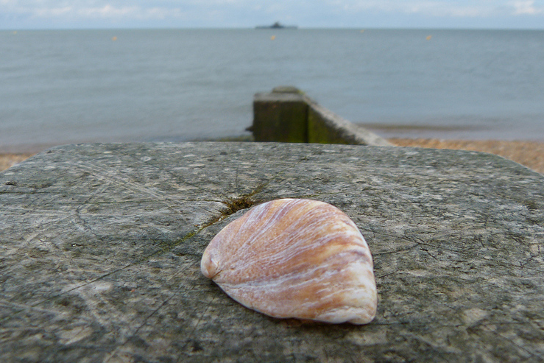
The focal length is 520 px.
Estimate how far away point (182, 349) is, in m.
0.103
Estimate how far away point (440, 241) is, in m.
0.131
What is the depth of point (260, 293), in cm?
11.1
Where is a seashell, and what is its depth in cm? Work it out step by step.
Location: (294, 262)
Edge pixels: (209, 243), (374, 281)
Span in the image = √((374 − 209)² + (281 − 243)²) = 169 px
True span ≈ 3.6 cm
Depth = focal length × true span ÷ span in the image = 520 × 3.6 ÷ 169 = 11.1 cm
